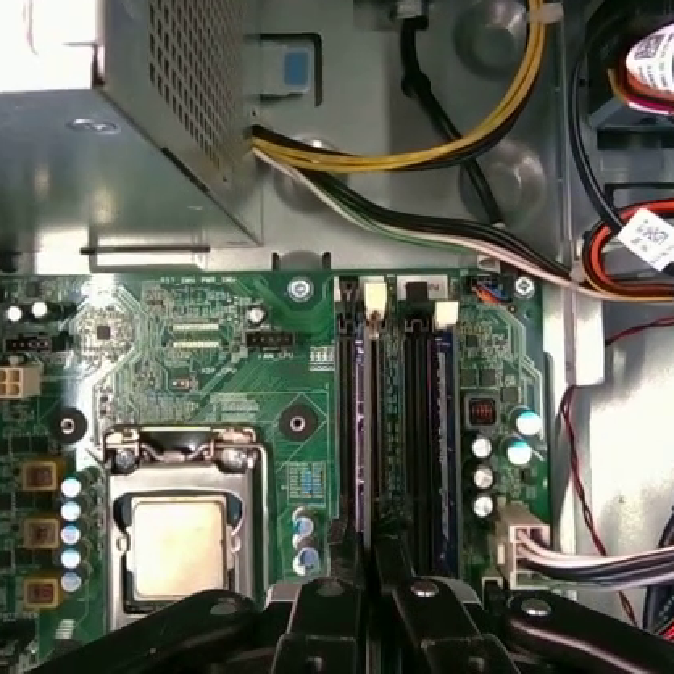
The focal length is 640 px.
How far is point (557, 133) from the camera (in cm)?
22.0
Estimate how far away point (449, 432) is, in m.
0.18
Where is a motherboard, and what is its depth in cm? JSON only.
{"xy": [54, 457], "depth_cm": 20.5}
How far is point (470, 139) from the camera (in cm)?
17.9
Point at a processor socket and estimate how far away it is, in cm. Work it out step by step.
Pixel: (189, 516)
Opposite edges: (109, 528), (267, 523)
Apparent span = √((267 - 109)² + (528 - 523)²) = 158 px
True span ≈ 5.0 cm
Depth = focal length · true span / apparent span = 640 · 5.0 / 158 = 20.3 cm
